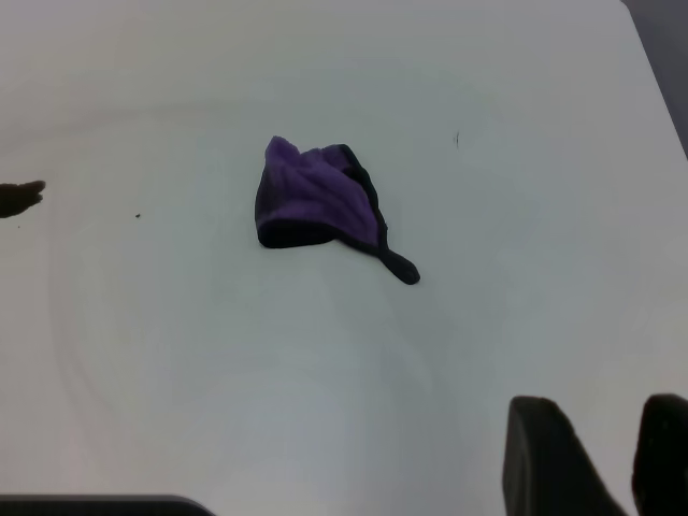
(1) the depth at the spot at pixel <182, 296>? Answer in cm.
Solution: In camera coordinates, the spot at pixel <182, 296> has a depth of 53.9 cm.
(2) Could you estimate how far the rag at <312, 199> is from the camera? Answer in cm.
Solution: The rag at <312, 199> is at a depth of 56.8 cm.
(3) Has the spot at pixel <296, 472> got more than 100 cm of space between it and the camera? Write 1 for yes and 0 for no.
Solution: 0
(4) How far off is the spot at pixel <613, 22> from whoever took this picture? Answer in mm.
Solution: From the lens, the spot at pixel <613, 22> is about 737 mm away.
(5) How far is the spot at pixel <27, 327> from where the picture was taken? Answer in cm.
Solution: The spot at pixel <27, 327> sits 52.3 cm from the camera.
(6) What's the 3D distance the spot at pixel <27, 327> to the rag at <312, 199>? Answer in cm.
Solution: As the crow flies, the spot at pixel <27, 327> to the rag at <312, 199> is 25.2 cm.
